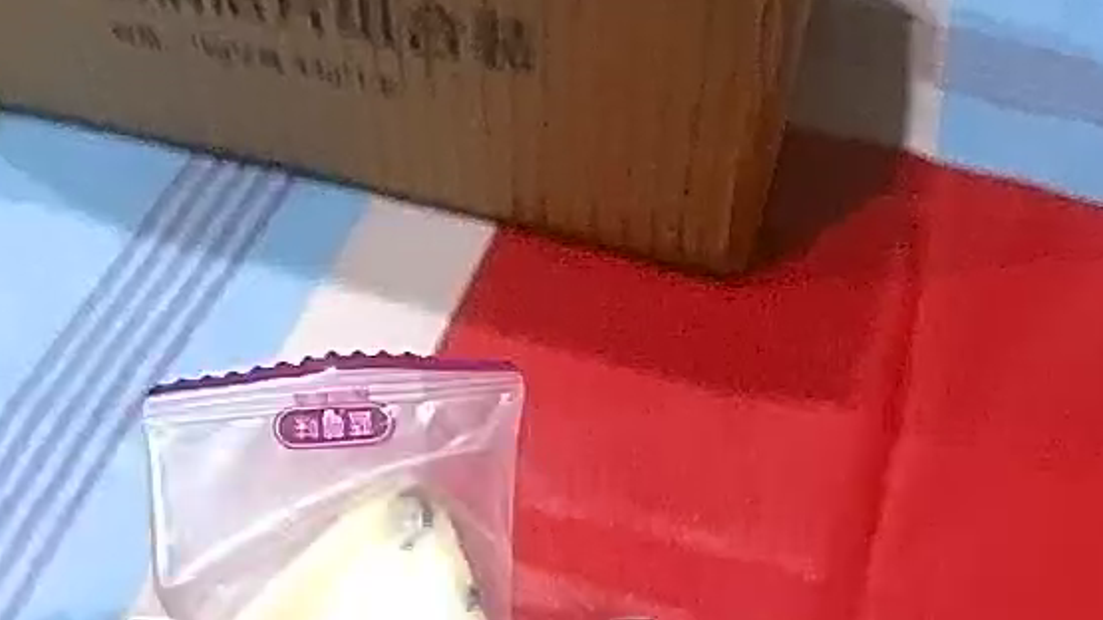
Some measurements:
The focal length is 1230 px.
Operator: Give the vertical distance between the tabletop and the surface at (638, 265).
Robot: Its height is 0.000 meters.
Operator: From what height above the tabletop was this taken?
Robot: The camera is at 0.200 meters.
